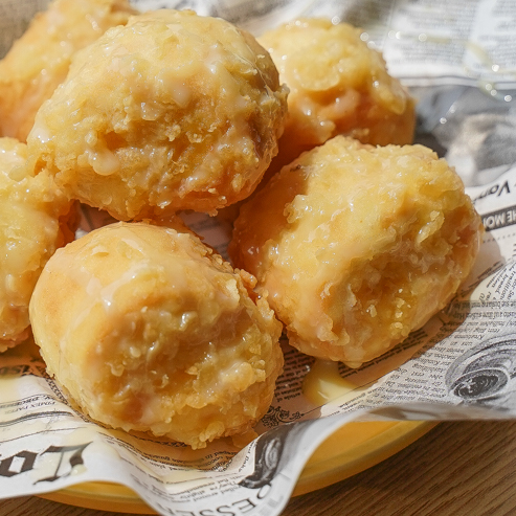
Along the camera's viewing axis, the pile of fried food at column 151, row 166 is 9.5 inches out.
Along the camera's viewing axis, the golden fried nugget at column 161, row 118 is 9.4 inches out.
The real width of the golden fried nugget at column 161, row 118 is roughly 1.9 inches.
